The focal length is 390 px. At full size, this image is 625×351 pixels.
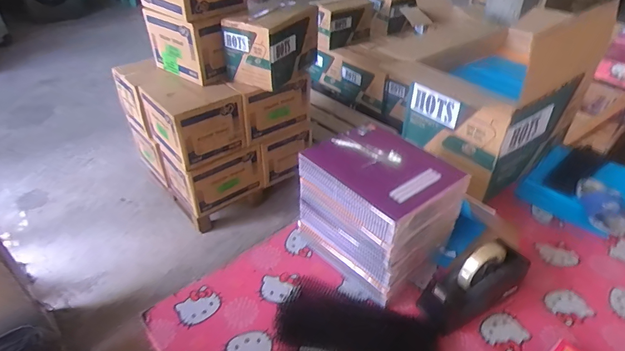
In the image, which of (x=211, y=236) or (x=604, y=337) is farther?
(x=211, y=236)

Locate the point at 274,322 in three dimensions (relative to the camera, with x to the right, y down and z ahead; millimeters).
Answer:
(-72, 280, 743)

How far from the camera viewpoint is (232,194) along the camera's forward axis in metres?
2.217

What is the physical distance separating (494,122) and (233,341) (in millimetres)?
712

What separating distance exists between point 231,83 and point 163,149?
1.712 feet

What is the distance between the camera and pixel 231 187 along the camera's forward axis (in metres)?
2.194

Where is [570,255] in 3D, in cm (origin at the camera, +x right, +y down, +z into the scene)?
(58.0, 17.9, 87.8)

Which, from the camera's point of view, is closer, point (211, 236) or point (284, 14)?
point (284, 14)

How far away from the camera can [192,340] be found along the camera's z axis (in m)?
0.722

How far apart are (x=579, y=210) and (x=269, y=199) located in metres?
1.660

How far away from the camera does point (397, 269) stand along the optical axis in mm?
721

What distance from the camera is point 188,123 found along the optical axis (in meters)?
1.840

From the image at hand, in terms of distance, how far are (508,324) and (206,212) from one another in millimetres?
1722

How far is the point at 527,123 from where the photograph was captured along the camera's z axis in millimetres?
916

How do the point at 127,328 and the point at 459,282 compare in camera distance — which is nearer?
the point at 459,282

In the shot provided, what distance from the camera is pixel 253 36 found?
184.4cm

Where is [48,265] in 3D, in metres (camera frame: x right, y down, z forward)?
(-1.461, 0.500, 2.161)

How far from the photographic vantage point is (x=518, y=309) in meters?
0.761

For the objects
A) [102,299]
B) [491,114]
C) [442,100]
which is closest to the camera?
[491,114]

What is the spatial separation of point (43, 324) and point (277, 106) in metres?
1.397

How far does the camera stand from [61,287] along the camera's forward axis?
202.2 centimetres

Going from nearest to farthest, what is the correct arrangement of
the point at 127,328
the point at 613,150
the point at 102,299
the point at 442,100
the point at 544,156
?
1. the point at 442,100
2. the point at 544,156
3. the point at 127,328
4. the point at 102,299
5. the point at 613,150

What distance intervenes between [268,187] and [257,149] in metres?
0.282
